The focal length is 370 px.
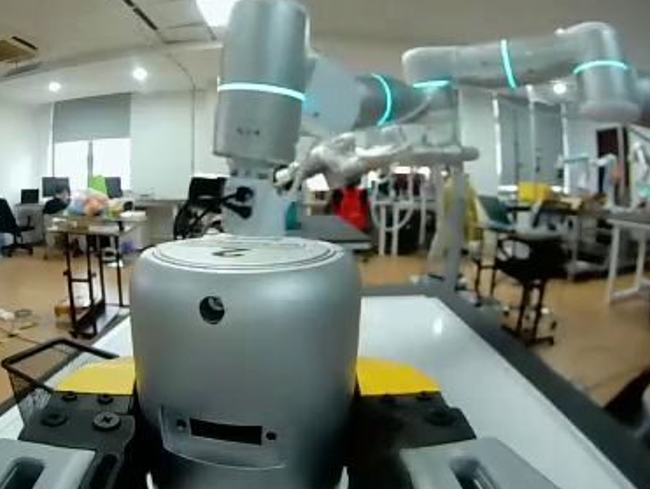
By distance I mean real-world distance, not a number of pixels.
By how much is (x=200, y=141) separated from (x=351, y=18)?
2.610 m

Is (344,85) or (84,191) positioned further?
(84,191)

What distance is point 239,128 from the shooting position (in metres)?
0.356

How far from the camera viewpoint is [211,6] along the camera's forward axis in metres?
2.643

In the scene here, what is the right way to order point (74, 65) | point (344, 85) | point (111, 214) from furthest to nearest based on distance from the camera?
point (74, 65)
point (111, 214)
point (344, 85)

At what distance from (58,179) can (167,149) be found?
1835 mm

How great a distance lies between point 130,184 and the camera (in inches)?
182.49

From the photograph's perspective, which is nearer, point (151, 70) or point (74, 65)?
point (74, 65)

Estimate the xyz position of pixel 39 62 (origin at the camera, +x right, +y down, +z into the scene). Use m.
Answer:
(-3.401, -2.176, 3.100)

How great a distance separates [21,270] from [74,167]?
2.019 m

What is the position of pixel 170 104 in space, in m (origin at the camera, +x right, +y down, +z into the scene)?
(-2.081, -1.918, 4.510)

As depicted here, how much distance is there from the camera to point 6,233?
3679mm

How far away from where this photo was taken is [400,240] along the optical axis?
4.771m

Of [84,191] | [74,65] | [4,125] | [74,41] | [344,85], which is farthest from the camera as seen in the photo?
[4,125]

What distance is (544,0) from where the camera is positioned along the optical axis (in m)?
2.376

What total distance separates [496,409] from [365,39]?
4135 millimetres

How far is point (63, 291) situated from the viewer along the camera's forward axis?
9.178ft

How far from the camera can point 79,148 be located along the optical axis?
4451mm

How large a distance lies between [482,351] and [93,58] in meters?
4.627

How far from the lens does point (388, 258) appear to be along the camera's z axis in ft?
15.007

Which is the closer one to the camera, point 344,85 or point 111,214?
point 344,85

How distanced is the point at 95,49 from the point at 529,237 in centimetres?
455.2

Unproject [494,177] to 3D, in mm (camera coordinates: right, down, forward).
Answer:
(2413, -845, 4767)
